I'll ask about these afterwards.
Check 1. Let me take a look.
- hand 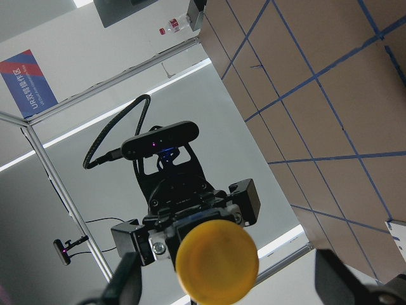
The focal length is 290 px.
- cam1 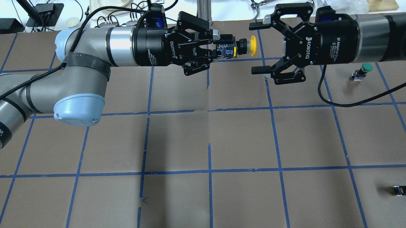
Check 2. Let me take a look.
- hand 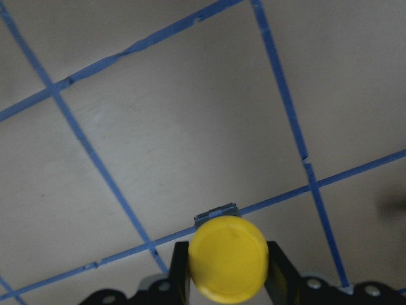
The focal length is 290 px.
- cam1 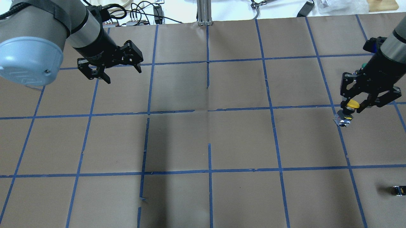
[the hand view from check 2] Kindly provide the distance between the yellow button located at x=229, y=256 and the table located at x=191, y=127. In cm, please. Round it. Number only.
23
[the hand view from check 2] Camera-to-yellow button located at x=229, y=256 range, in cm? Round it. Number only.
14
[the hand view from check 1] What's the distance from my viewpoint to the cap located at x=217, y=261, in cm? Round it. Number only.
17
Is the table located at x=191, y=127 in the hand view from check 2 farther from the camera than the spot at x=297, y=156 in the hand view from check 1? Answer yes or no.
no
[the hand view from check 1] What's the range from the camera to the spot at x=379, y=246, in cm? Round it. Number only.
92
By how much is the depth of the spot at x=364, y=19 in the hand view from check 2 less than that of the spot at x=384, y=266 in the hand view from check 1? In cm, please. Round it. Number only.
65
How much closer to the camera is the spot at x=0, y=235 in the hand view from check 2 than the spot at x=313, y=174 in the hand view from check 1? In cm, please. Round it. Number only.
67
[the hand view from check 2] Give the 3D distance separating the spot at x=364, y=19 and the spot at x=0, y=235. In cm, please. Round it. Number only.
54
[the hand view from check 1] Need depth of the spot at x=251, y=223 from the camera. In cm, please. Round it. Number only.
23
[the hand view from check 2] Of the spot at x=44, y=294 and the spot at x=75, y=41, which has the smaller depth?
spot at x=75, y=41
